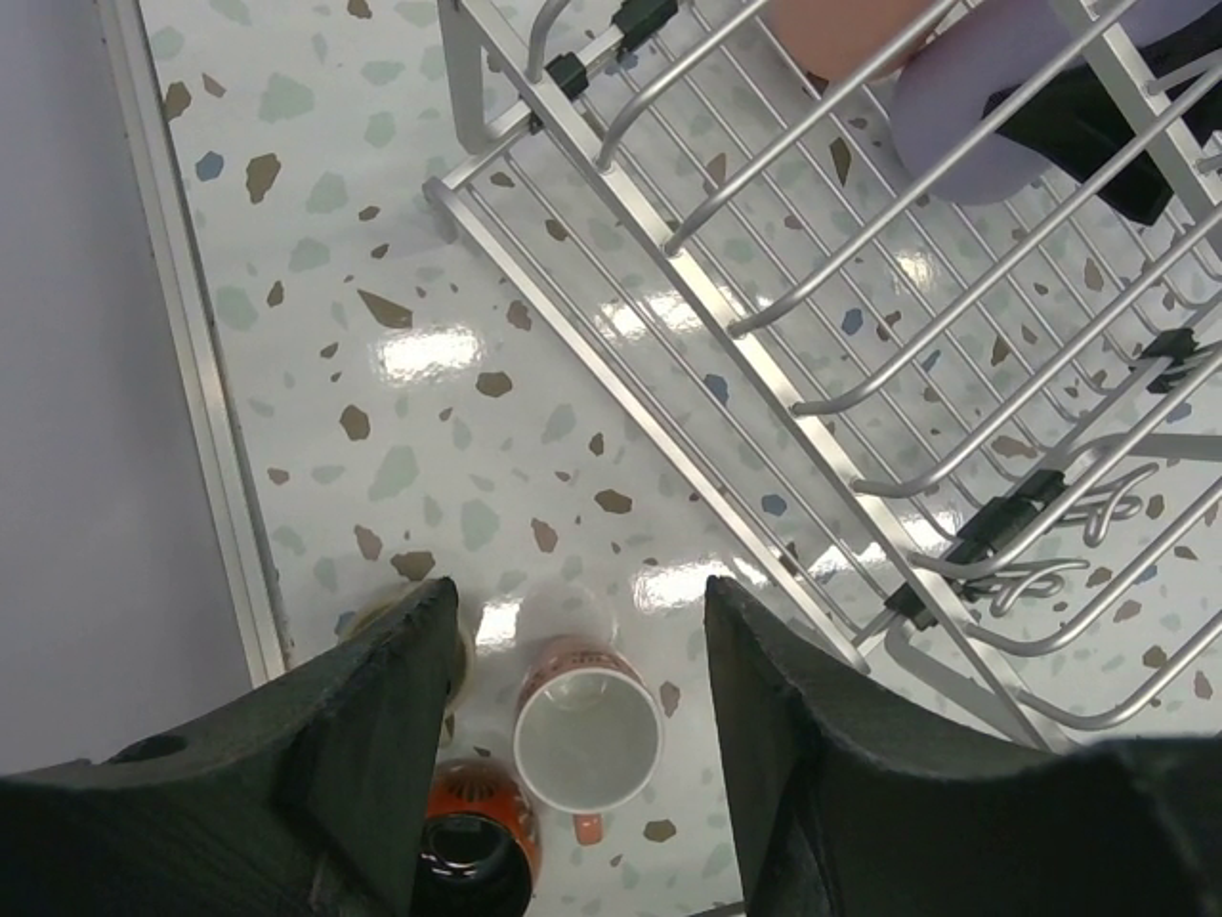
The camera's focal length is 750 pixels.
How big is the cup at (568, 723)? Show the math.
True size ≈ 7.2 cm
Opposite edges: (523, 685), (644, 788)
Size in pixels = √((644 − 523)² + (788 − 685)²) = 159 px
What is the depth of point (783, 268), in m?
0.416
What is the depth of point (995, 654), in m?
0.229
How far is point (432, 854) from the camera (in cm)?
39.9
